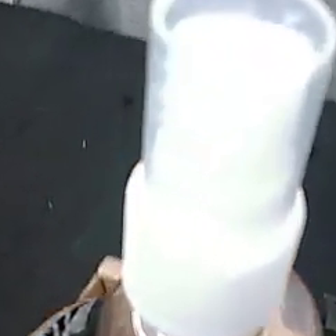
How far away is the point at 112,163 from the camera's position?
11.76 inches

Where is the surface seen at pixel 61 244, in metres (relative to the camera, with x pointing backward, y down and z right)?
(-0.277, 0.033, -0.046)

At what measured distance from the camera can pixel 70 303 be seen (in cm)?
26.0

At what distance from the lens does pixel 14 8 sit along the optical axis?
14.60 inches

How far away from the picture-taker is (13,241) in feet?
0.92

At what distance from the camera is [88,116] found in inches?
12.48

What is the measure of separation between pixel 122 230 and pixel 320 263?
0.291ft

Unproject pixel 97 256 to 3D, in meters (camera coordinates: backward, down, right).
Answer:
(-0.271, 0.038, -0.030)

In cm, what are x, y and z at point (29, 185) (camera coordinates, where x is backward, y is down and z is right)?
(-29.7, 0.9, -6.4)

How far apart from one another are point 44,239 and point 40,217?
0.01m

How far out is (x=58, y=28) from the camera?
357mm

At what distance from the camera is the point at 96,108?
31.9 cm

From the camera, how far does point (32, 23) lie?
362 millimetres

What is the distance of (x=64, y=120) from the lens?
318mm

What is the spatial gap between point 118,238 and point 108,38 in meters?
0.12
